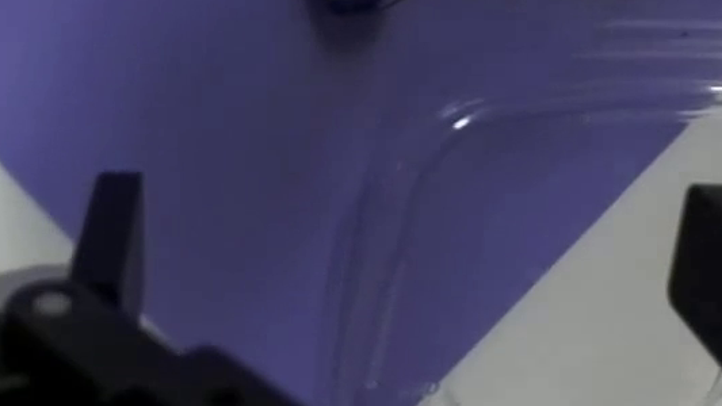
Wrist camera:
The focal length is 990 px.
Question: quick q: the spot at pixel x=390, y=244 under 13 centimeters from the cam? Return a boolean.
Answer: False

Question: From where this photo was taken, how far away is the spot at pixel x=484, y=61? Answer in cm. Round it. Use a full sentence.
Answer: Seen from the camera, the spot at pixel x=484, y=61 lies at a depth of 30 centimeters.

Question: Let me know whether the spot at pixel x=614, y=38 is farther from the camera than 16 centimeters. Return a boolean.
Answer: True

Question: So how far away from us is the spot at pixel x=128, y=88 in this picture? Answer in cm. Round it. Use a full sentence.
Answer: The range from the camera to the spot at pixel x=128, y=88 is 25 centimeters.

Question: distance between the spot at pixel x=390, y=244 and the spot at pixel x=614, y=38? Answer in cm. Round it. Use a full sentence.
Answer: The spot at pixel x=614, y=38 lies at a distance from the spot at pixel x=390, y=244 of about 10 centimeters.

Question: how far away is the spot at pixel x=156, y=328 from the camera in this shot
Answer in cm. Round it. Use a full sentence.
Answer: From the viewpoint of this photo, the spot at pixel x=156, y=328 is 27 centimeters away.

